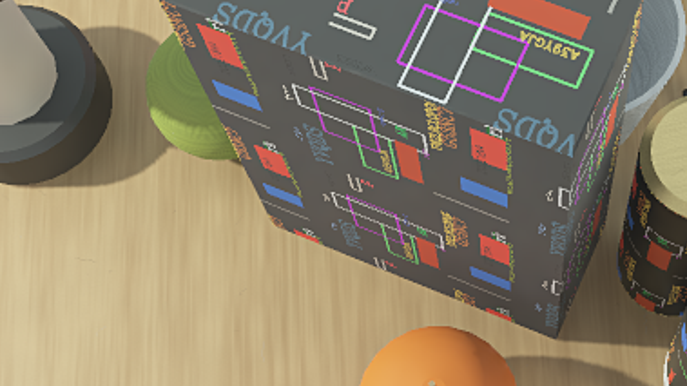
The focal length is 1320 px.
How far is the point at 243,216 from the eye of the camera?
25.53 inches

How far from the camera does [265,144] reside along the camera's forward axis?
535 millimetres

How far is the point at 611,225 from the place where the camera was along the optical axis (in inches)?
24.51

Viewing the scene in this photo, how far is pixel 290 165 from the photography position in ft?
1.791

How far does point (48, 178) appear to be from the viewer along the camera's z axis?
26.09 inches

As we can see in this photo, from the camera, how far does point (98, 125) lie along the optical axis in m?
0.662
